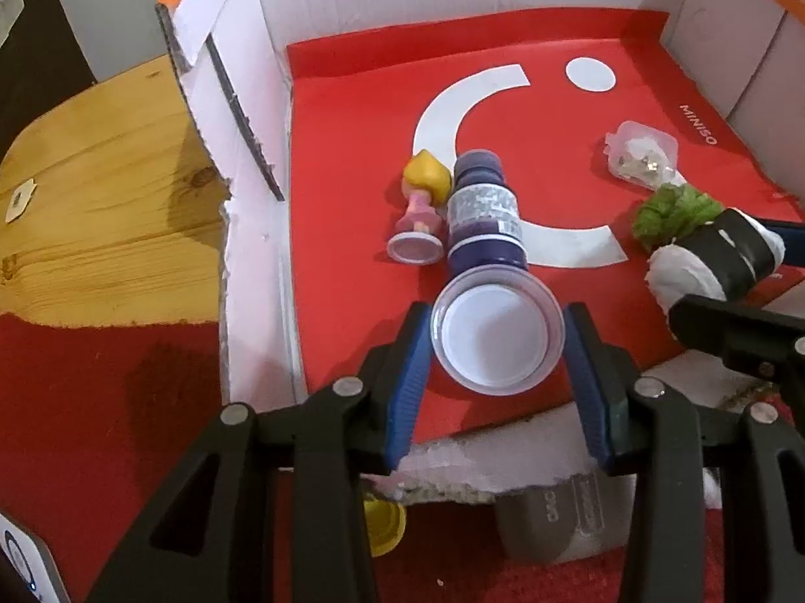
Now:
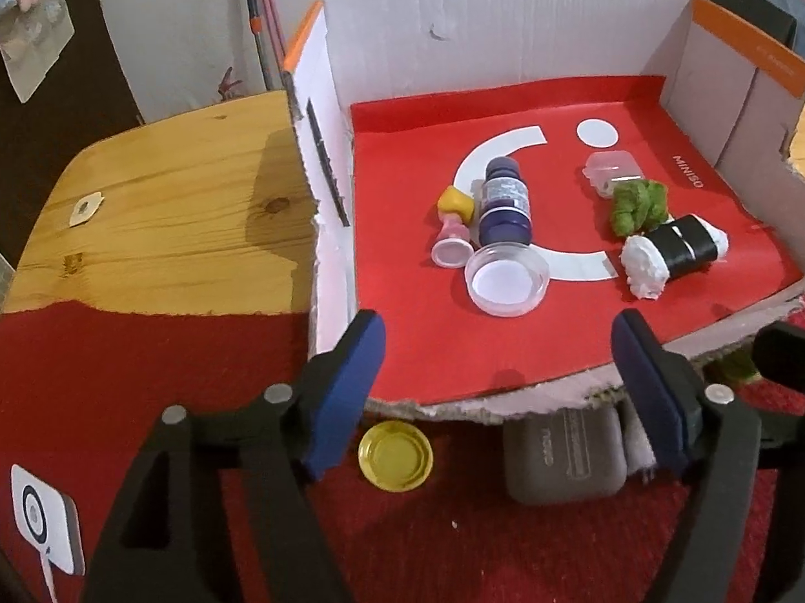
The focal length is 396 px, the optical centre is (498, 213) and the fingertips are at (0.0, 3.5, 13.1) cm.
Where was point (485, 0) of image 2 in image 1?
out of view
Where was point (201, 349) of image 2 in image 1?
[127, 368]
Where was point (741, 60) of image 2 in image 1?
[765, 1]
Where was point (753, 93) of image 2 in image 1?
[778, 40]
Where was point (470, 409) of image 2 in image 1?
[449, 480]
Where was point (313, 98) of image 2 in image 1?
[220, 40]
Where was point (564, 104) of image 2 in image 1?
[550, 40]
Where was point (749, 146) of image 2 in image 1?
[770, 100]
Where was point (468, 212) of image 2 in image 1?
[442, 189]
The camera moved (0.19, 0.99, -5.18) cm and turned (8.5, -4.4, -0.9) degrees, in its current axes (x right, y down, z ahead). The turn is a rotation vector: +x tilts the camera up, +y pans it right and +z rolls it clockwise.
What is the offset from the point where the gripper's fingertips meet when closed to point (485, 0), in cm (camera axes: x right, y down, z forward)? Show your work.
Match in image 1: out of view, so can't triangulate
Depth by eye ≈ 23.6 cm
Right of the camera ≈ -0.8 cm
Down from the camera ≈ -14.1 cm
From the fingertips = (right, down, depth) − fingertips = (-0.8, -14.1, 23.6) − (0.0, 3.5, 13.1) = (-0.8, -17.6, 10.5) cm
If I closed now, would that point be between the fingertips? no
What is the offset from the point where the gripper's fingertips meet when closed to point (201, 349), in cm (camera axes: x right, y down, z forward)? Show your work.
Match in image 1: (127, 368)
Lens distortion: too large to triangulate
Depth by eye ≈ 16.2 cm
Right of the camera ≈ -16.2 cm
Down from the camera ≈ 7.4 cm
From the fingertips = (right, down, depth) − fingertips = (-16.2, 7.4, 16.2) − (0.0, 3.5, 13.1) = (-16.2, 3.9, 3.1) cm
If I closed now, would that point be between the fingertips? no
